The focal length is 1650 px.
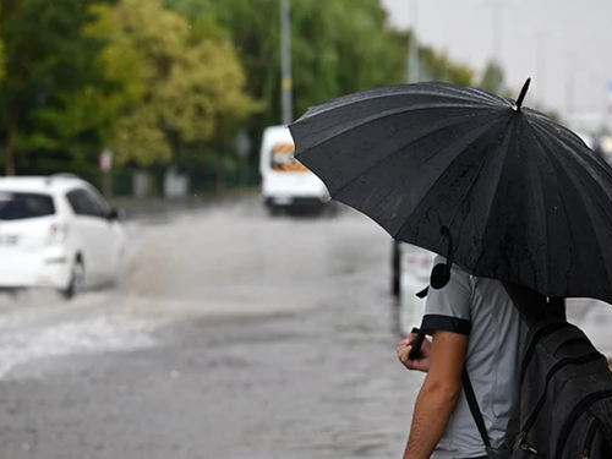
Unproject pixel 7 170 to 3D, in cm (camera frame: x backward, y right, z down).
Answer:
(-5164, -935, -184)

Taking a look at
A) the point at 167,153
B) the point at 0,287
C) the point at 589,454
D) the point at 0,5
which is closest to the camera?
the point at 589,454

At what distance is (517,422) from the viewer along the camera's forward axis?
4.19m

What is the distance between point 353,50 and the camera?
7249 cm

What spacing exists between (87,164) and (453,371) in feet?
212

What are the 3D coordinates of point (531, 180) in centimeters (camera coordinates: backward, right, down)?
(-436, 59, -13)

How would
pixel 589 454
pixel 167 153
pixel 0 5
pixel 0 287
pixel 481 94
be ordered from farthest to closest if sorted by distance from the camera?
pixel 167 153
pixel 0 5
pixel 0 287
pixel 481 94
pixel 589 454

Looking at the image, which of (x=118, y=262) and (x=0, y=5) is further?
(x=0, y=5)

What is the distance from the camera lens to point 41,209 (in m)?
20.0

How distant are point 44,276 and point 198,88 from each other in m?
55.2

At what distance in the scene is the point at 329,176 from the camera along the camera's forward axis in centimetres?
460

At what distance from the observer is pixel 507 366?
4277 millimetres

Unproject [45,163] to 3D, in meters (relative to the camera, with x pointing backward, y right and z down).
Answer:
(-62.78, -9.91, -2.52)

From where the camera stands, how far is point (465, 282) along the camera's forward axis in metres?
4.31

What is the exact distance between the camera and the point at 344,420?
34.8 feet

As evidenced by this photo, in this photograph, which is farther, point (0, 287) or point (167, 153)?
point (167, 153)

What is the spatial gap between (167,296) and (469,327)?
1728 centimetres

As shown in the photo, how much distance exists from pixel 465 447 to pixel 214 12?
70.8 m

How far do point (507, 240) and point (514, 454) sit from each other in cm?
55

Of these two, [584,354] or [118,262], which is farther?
[118,262]

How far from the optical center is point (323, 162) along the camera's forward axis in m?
4.64

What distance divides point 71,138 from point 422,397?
174 ft

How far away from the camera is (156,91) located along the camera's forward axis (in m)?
72.3
